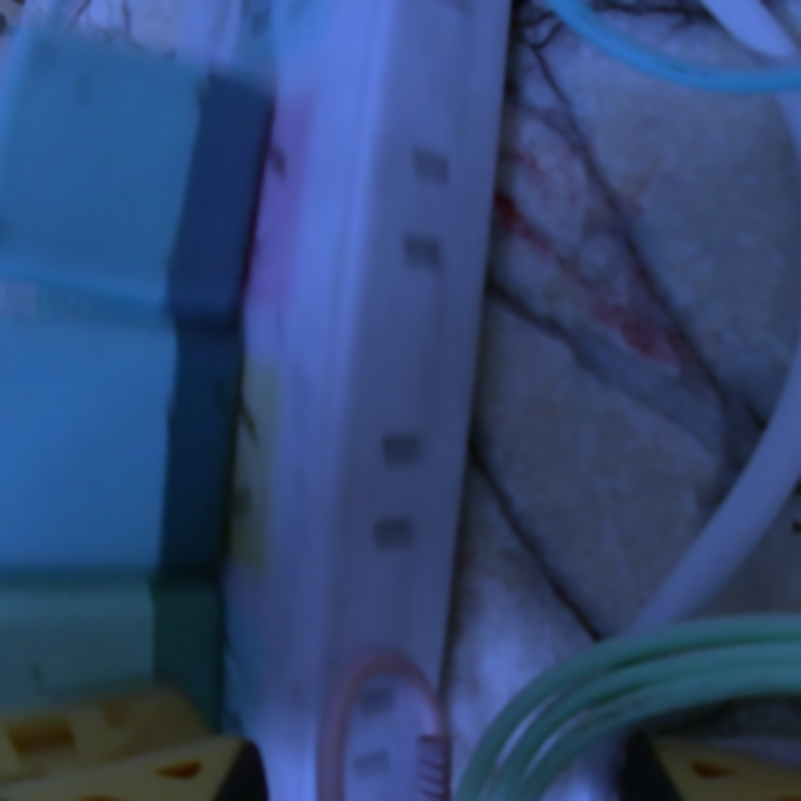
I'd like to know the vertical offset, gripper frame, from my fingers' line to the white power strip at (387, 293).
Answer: Moving 41 mm up aligns it.
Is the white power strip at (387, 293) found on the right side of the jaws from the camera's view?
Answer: no
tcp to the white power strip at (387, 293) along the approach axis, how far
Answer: The white power strip at (387, 293): 42 mm.
